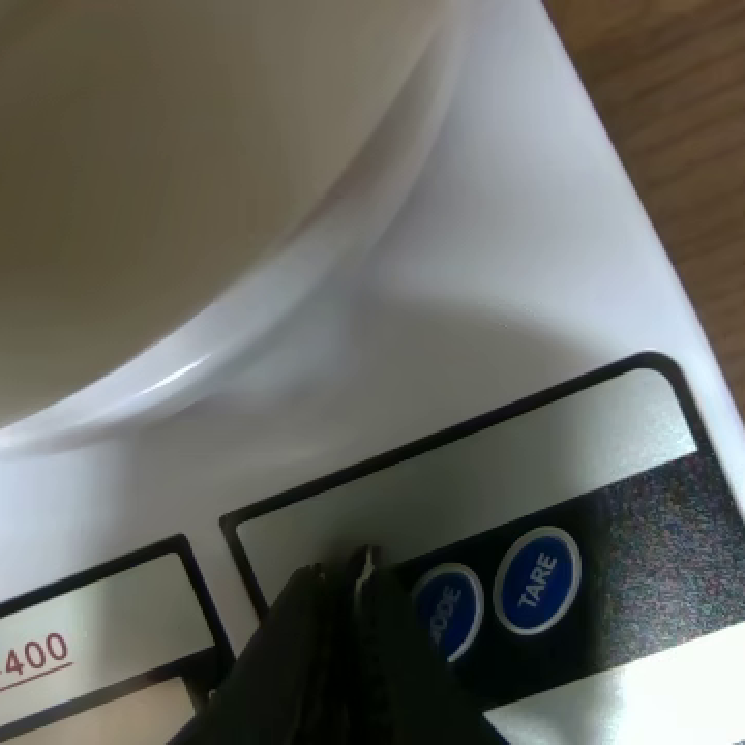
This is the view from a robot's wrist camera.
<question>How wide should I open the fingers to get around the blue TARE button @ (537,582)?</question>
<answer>1.4 cm wide.</answer>
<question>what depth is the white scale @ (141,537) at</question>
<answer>I'd estimate 9.7 cm.</answer>
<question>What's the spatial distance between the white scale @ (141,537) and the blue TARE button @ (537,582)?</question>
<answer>5.6 cm</answer>
